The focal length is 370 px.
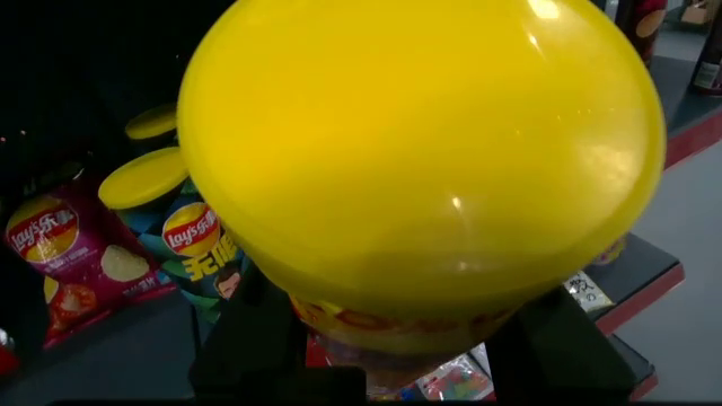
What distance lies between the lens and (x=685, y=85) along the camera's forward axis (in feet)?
1.881

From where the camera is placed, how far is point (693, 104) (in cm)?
53.0

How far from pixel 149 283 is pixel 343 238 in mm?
499

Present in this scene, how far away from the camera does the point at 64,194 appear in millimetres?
443

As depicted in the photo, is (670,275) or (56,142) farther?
(670,275)

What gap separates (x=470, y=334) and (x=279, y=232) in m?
0.039

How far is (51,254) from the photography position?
41.8 centimetres

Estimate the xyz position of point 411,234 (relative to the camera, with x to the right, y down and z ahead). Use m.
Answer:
(0.006, 0.003, 0.049)

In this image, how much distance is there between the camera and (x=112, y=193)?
256 mm

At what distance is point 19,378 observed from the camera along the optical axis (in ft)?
1.403

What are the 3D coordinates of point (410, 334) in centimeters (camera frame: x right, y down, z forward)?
(0.8, 2.1, 6.0)

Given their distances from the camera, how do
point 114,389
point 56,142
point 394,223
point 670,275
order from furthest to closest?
1. point 670,275
2. point 56,142
3. point 114,389
4. point 394,223

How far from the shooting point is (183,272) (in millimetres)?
292

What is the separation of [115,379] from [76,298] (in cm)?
11.5

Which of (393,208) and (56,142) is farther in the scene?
(56,142)

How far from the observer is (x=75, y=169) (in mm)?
458

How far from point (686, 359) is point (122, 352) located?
144.2cm

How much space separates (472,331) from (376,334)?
0.66 inches

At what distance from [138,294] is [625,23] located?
82.9 centimetres

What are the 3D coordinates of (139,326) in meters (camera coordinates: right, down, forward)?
(-0.273, 0.143, 0.442)

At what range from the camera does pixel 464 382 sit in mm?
686

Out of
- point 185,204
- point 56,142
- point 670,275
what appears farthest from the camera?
point 670,275

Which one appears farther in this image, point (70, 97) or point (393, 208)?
point (70, 97)
